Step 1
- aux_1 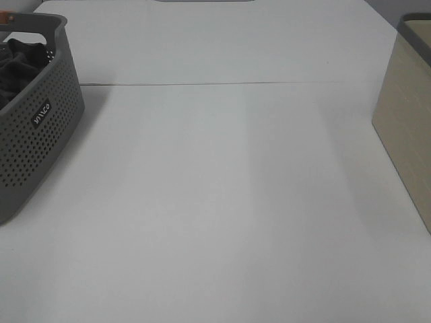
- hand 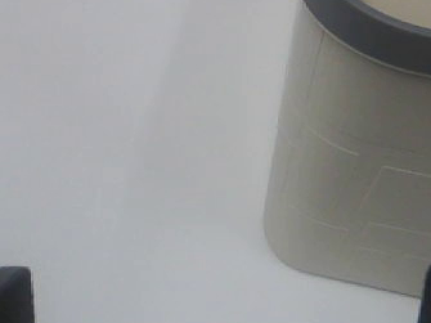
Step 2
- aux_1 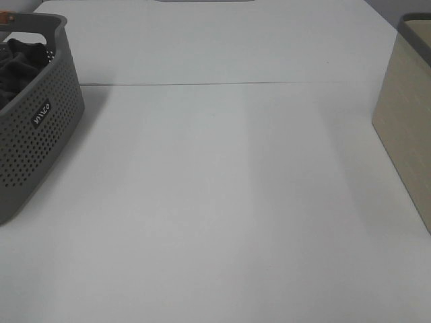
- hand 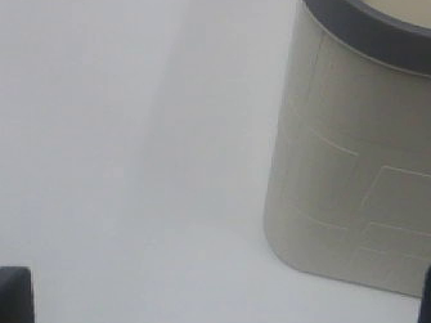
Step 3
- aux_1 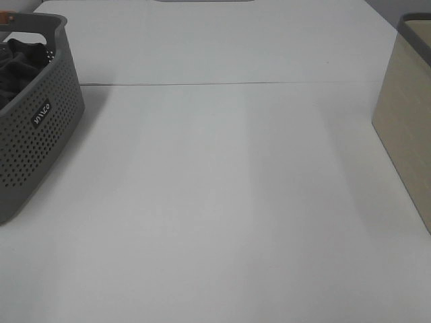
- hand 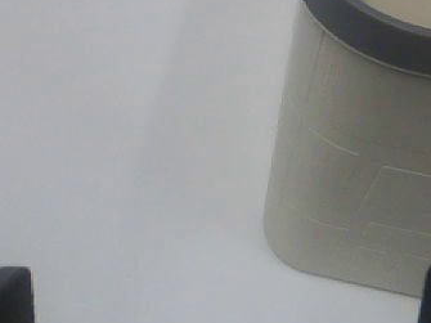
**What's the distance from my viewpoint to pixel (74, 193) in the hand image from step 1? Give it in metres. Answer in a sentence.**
I'd say 0.420 meters.

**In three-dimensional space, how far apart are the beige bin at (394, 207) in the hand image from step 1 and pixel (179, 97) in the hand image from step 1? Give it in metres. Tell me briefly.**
0.210 meters or so.

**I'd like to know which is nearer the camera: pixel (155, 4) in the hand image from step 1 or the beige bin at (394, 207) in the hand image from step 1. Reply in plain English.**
the beige bin at (394, 207) in the hand image from step 1

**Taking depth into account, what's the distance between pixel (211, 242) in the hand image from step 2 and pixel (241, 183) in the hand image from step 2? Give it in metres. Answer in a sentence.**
That's roughly 0.051 meters.

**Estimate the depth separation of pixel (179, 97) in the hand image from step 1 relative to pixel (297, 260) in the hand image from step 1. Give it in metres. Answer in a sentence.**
It's 0.088 meters deeper.

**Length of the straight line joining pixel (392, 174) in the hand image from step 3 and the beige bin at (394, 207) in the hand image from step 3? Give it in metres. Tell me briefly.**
Best guess: 0.029 meters.

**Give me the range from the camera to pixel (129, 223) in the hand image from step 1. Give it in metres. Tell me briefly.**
Roughly 0.411 meters from the viewpoint.

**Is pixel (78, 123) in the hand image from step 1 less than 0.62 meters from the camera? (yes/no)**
yes

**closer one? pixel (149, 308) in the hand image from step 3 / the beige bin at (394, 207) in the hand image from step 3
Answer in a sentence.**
That would be the beige bin at (394, 207) in the hand image from step 3.

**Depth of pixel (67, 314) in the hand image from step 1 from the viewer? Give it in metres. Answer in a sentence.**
That's 0.371 meters.

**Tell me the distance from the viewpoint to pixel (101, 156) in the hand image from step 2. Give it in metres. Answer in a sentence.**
The depth is 0.440 meters.

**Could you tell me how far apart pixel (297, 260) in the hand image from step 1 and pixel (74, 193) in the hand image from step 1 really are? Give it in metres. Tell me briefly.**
About 0.150 meters apart.

